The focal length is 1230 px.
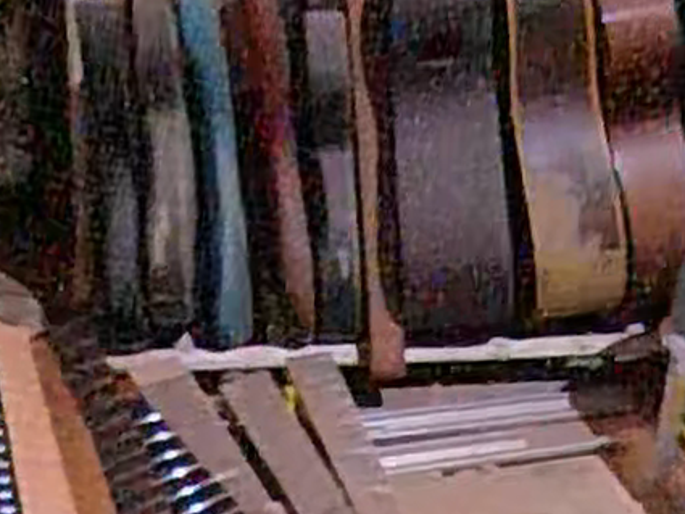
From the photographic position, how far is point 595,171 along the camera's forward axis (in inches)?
59.33

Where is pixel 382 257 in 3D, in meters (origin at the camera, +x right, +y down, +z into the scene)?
(0.054, 0.000, 1.615)

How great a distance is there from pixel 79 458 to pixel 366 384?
1.439 ft

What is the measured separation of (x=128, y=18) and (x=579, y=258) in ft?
2.054

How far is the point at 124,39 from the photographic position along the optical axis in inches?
58.30

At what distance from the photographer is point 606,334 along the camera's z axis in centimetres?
159.0

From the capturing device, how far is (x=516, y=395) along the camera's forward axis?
5.331 feet

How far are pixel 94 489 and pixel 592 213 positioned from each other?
0.678 meters

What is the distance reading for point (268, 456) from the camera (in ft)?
4.583

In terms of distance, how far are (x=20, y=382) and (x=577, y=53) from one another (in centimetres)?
75.5

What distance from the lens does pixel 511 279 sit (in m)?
1.580

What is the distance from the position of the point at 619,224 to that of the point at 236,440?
54.4cm

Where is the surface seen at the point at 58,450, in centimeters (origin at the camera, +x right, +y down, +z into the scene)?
(-30.0, 20.6, 133.5)

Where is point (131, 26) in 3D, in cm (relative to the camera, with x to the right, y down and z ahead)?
(-24.8, -27.3, 148.4)

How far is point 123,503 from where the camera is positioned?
1.297 metres

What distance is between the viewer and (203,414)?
1.454m

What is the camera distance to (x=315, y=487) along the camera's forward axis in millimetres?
1352

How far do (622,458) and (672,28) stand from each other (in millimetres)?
540
